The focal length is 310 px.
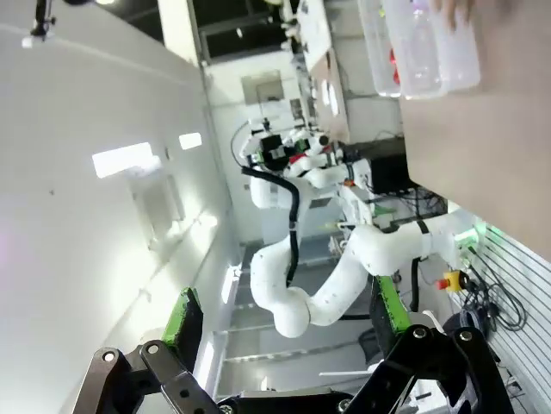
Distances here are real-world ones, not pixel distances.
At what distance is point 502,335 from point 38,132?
8.914 feet

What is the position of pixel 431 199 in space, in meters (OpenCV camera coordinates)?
(1.342, -0.118, 2.469)

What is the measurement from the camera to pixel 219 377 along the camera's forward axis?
12.757ft

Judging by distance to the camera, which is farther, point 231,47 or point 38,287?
point 231,47

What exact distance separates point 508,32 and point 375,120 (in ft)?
8.29

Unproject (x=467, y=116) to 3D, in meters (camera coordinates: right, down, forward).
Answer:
(0.426, -0.216, 0.580)

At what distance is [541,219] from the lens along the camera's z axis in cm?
40.1

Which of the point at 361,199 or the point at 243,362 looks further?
the point at 243,362

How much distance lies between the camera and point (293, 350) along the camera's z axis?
414.6 cm

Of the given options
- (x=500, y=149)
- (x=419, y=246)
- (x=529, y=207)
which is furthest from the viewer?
(x=419, y=246)

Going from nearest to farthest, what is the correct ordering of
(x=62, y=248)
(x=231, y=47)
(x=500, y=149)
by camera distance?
(x=500, y=149) → (x=62, y=248) → (x=231, y=47)

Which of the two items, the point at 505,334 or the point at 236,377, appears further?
the point at 236,377

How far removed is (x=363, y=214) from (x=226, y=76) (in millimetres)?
4289

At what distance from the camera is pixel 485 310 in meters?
0.80

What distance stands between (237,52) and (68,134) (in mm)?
3936

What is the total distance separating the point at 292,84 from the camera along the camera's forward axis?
523.3 cm

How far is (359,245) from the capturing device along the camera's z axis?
35.89 inches

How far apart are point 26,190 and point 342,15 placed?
9.671 ft

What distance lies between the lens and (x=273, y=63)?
512.7cm

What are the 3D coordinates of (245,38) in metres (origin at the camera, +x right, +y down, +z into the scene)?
(-0.545, -3.139, 5.001)

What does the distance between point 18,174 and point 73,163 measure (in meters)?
0.59

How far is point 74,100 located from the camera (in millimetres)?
2098

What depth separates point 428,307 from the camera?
290.5cm
